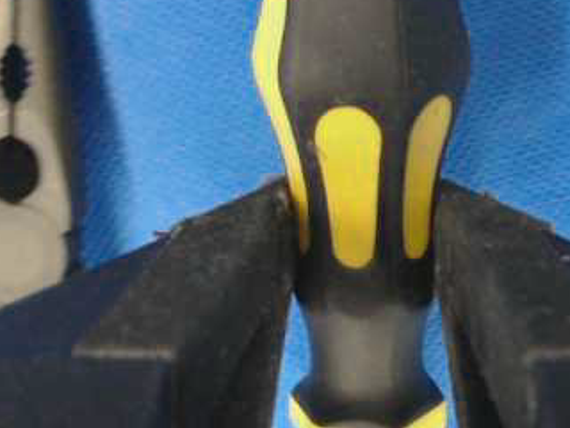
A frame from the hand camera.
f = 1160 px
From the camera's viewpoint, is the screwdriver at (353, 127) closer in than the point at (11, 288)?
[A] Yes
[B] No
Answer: A
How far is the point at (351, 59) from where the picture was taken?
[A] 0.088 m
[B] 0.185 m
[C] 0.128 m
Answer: C
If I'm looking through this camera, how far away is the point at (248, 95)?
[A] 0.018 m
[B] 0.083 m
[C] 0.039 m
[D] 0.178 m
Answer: D
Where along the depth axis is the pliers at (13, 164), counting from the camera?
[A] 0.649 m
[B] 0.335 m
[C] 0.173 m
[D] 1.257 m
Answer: C
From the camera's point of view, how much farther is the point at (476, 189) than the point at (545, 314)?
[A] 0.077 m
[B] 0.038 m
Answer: A
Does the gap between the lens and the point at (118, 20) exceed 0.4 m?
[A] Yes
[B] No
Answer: B
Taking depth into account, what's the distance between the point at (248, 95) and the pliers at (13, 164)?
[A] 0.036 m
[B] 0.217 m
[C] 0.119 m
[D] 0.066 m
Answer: A
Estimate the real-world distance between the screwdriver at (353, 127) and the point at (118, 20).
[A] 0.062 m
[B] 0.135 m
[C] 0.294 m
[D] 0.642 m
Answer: A
